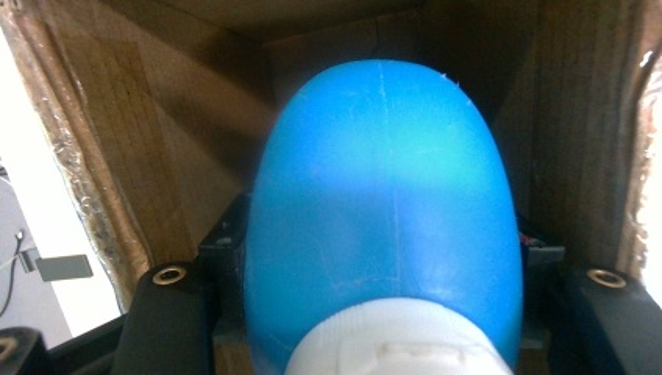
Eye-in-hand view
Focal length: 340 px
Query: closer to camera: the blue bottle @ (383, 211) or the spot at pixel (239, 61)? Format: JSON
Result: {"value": "blue bottle @ (383, 211)"}
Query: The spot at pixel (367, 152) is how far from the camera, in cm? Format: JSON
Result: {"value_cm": 7.3}
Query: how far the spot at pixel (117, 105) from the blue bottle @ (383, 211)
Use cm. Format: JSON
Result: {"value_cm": 6.2}
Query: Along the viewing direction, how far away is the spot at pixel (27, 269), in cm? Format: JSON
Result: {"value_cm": 30.5}
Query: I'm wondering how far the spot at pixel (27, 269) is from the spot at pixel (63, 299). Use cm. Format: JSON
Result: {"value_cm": 4.9}
